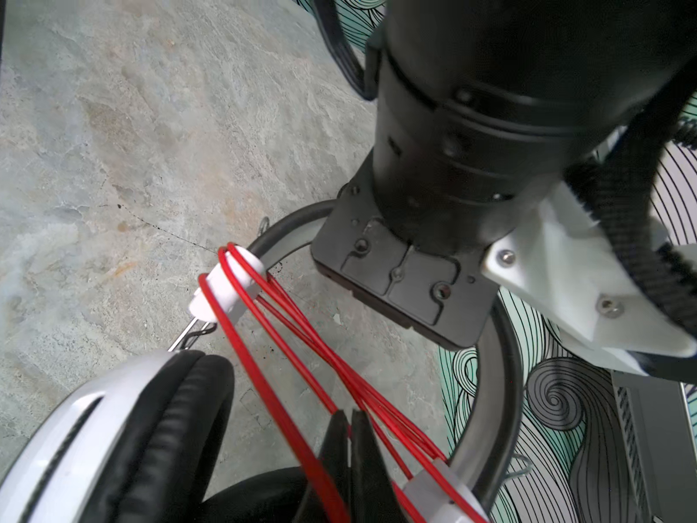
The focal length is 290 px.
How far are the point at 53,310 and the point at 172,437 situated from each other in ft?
1.009

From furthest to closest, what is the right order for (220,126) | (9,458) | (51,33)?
(220,126) > (51,33) > (9,458)

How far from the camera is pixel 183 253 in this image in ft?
1.183

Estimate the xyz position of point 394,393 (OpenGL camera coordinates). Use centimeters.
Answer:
(9.0, -24.3, -58.5)

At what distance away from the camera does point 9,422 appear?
25.2 cm

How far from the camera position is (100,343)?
0.297 meters

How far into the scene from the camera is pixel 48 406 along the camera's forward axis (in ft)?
0.879

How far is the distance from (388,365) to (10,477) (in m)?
0.564

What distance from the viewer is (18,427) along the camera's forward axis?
0.835ft

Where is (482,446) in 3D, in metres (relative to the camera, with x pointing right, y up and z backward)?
(0.037, -0.047, -0.082)

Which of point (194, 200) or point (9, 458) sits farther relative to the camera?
point (194, 200)

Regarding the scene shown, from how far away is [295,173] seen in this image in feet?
1.619

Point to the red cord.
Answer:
(295,365)

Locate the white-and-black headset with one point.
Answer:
(99, 429)

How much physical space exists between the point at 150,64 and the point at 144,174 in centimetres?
13.6

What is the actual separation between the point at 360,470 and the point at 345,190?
8.5cm

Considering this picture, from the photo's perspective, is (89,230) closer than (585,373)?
Yes

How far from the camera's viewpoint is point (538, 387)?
1.918 feet

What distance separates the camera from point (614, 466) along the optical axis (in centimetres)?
49.5
